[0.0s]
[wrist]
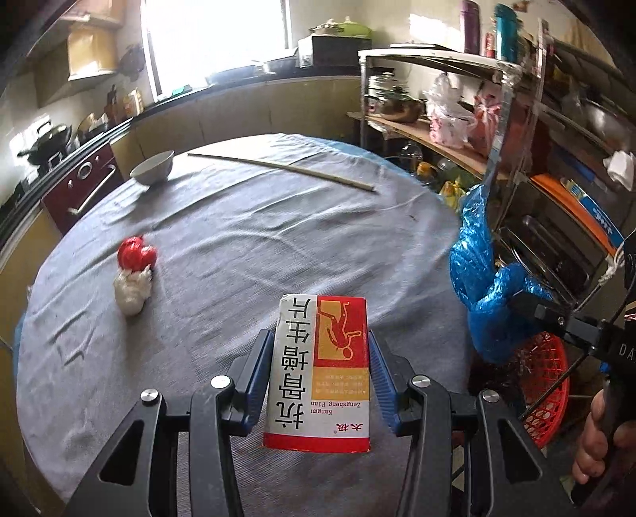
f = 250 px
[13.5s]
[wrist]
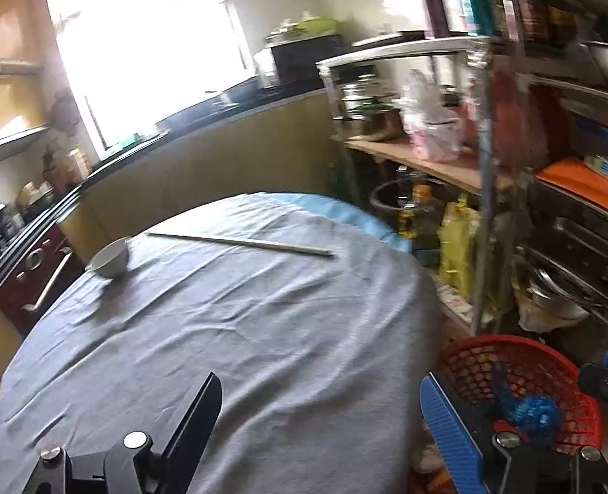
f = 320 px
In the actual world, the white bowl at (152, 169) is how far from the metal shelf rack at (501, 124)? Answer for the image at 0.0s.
About 29.7 in.
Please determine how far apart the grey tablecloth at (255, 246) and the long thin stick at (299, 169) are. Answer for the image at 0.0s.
About 8.1 in.
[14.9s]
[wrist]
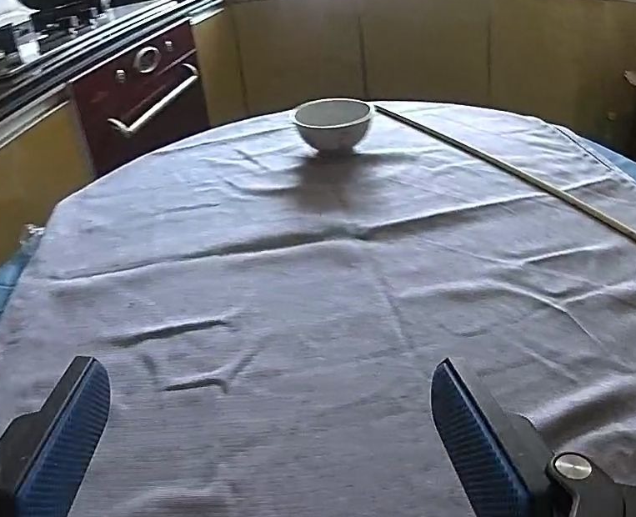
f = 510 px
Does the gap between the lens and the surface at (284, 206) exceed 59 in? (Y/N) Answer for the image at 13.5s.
N.
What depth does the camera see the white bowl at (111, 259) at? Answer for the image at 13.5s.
About 22.2 in.
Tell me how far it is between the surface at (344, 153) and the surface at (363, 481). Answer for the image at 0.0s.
About 19.7 in.
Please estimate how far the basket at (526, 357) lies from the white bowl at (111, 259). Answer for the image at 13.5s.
About 28.5 in.
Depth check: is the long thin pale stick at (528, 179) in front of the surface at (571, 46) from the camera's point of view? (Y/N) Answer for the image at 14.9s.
Y.
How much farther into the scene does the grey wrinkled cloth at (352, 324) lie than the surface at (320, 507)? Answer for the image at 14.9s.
About 5.3 in.
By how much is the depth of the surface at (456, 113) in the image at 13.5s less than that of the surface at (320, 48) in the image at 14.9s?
39.4 in.
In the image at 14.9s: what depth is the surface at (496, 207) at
About 22.2 in.
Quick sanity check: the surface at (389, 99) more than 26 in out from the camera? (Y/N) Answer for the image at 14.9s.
Y.
